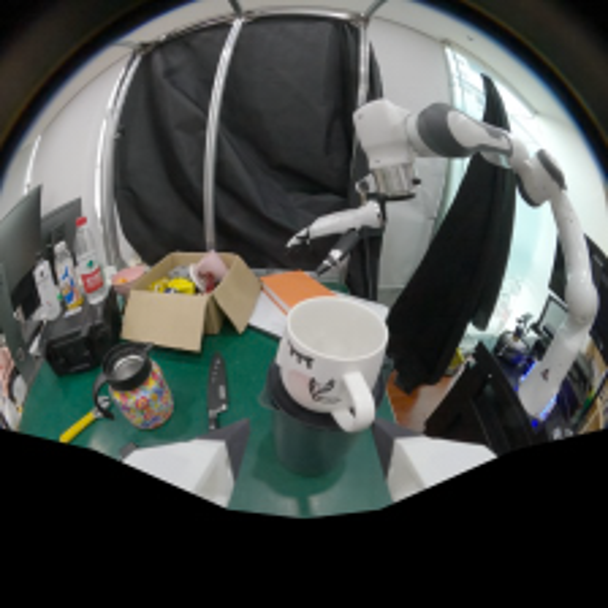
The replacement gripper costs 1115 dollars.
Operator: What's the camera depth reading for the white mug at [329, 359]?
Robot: approx. 16.5 cm
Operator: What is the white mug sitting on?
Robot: The white mug is on top of a dark cylindrical object.
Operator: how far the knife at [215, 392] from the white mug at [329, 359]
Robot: approx. 33.9 cm
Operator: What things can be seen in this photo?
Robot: Mug, cardboard box, knife, bottles, colourful jug, robot arm
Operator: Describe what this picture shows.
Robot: A wide-angle view of a green work table with various household items on it, a white robot arm to the right and black curtains behind.
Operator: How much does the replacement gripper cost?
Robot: The replacement gripper costs 1115 dollars.
